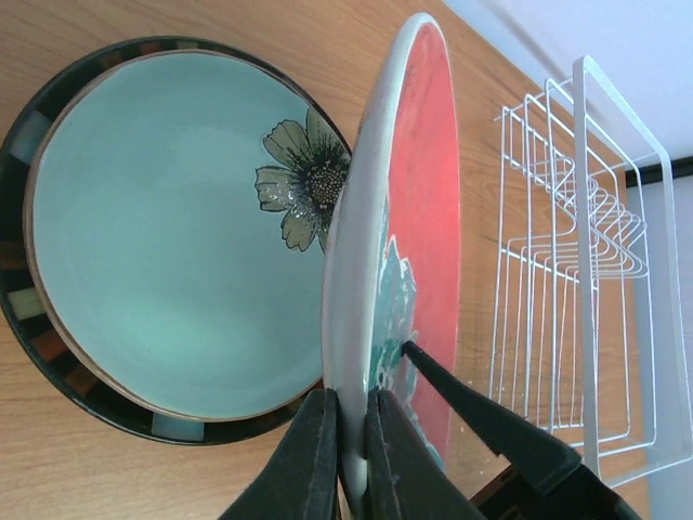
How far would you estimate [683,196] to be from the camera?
2.669ft

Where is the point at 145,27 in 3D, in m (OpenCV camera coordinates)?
(-0.121, -0.143, 0.257)

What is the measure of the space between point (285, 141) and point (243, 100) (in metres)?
0.037

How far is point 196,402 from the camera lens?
213mm

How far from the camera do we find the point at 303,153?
0.279m

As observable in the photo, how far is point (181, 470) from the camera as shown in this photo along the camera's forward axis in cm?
24.4

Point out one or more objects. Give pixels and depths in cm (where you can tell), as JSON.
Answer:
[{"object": "teal flower", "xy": [394, 298]}, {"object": "mint-green dark-rimmed plate", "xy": [152, 238], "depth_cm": 21.3}]

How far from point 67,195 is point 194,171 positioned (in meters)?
0.066

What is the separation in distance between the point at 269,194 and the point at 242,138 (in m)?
0.037

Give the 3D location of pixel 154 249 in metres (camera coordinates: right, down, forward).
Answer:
(-0.095, -0.006, 0.213)

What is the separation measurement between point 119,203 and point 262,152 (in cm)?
9.3

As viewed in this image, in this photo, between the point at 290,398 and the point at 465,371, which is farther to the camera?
the point at 465,371

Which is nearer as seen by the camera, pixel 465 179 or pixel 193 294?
pixel 193 294

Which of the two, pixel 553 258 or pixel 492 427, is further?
pixel 553 258

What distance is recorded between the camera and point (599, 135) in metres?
0.747

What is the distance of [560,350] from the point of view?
1.845 ft

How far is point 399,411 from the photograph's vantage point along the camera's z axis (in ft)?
0.262

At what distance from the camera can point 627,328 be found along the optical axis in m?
0.746
